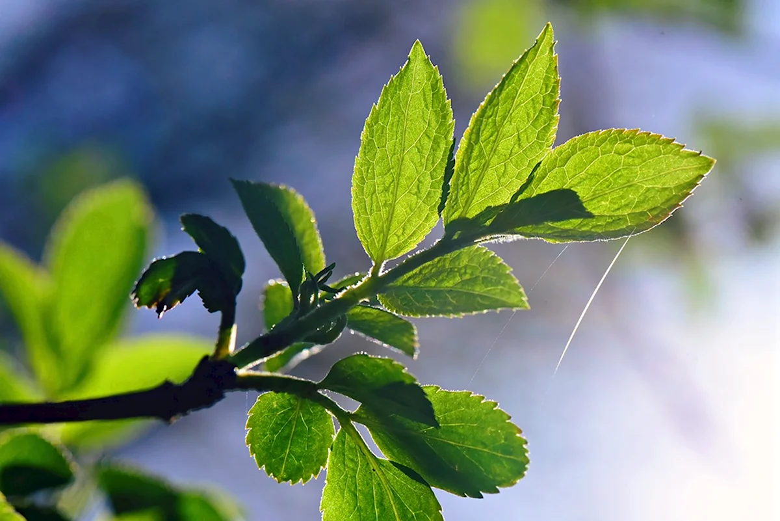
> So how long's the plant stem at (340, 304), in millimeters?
38 millimeters
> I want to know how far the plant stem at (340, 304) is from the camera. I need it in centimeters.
15.1 centimeters
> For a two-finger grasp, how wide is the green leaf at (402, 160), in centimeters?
1.2 centimeters
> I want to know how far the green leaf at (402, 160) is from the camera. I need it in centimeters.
15.2 centimeters
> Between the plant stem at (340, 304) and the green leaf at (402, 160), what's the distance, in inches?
0.9 inches
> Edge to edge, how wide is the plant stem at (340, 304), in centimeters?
0.2 centimeters
